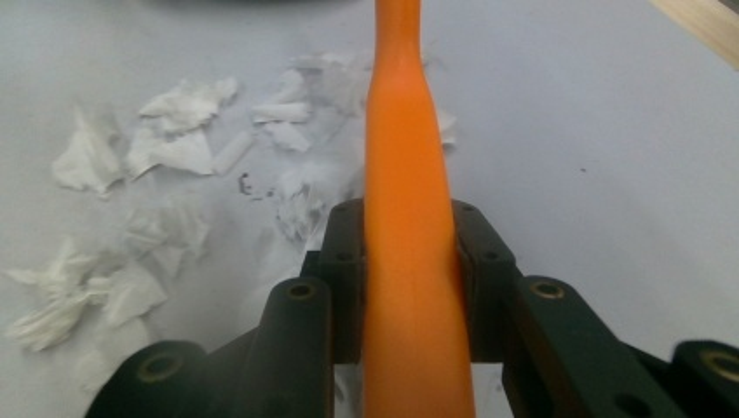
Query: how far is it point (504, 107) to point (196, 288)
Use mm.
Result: 180 mm
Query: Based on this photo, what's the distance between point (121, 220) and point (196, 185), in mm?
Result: 34 mm
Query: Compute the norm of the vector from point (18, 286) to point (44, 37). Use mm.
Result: 154 mm
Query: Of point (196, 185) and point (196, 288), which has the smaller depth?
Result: point (196, 288)
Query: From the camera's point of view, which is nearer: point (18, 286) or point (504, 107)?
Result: point (18, 286)
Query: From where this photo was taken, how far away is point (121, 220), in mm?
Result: 164 mm
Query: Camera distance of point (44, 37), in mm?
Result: 216 mm
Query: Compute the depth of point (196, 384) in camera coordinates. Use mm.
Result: 54 mm
